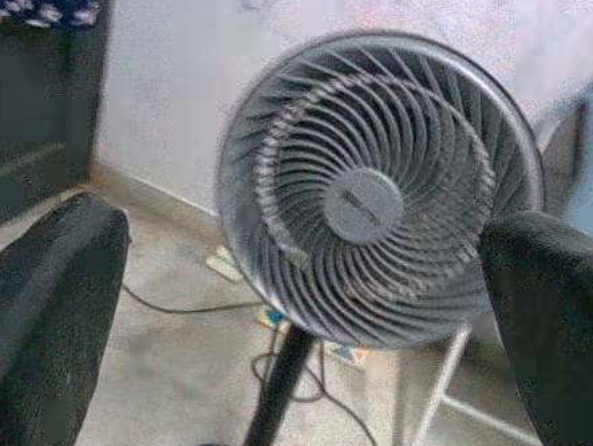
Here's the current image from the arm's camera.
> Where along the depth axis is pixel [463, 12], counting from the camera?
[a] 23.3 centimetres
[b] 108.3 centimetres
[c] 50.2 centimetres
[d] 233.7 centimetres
b
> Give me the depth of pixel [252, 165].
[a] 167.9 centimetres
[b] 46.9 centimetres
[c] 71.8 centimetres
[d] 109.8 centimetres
b
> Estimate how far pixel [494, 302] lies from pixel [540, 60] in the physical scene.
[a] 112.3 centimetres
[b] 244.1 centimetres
a
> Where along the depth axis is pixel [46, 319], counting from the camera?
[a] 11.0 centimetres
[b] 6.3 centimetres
b
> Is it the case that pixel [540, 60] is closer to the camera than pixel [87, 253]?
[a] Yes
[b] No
b
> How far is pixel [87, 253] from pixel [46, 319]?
1.5 centimetres
